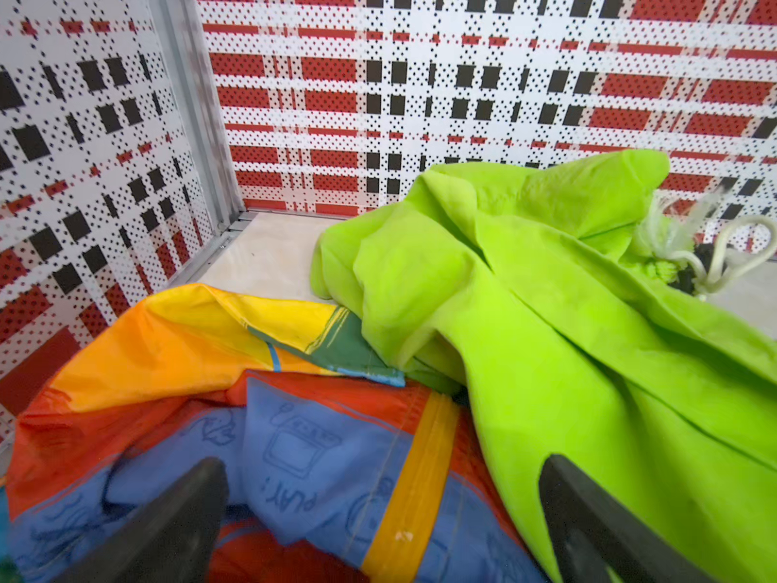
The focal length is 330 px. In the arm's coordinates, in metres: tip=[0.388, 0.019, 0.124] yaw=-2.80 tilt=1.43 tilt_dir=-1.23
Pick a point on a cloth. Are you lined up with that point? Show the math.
Cloth: at (361, 482)
Where the gripper would land if lowered vertically: (376, 534)
Offset right in the image: about -0.006 m
Offset up in the image: about 0.016 m
Image right, in the arm's axes = (cos(yaw), sin(yaw)) = (cos(-2.80), sin(-2.80)) = (-0.942, -0.335)
Image up, in the arm's axes = (-sin(yaw), cos(yaw)) = (0.335, -0.942)
Move = offset right * image right + offset up * image up = -0.006 * (-0.942, -0.335) + 0.016 * (0.335, -0.942) = (0.011, -0.013) m
Goal = tip + move = (0.388, 0.019) + (0.011, -0.013) = (0.399, 0.006) m
Distance to move = sqrt(0.011^2 + (-0.013)^2) = 0.017 m
Lined up (within 0.02 m)? 0.017 < 0.02, so yes
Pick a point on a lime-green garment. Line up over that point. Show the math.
Lime-green garment: at (497, 280)
Where the gripper would land if lowered vertically: (376, 534)
Offset right in the image: about 0.059 m
Offset up in the image: about 0.083 m
Image right, in the arm's axes = (cos(yaw), sin(yaw)) = (cos(-2.80), sin(-2.80)) = (-0.942, -0.335)
Image up, in the arm's axes = (-sin(yaw), cos(yaw)) = (0.335, -0.942)
Move = offset right * image right + offset up * image up = 0.059 * (-0.942, -0.335) + 0.083 * (0.335, -0.942) = (-0.028, -0.098) m
Goal = tip + move = (0.388, 0.019) + (-0.028, -0.098) = (0.360, -0.079) m
Distance to move = sqrt((-0.028)^2 + (-0.098)^2) = 0.102 m
Already lined up (within 0.02 m)? 0.102 >= 0.02, so no
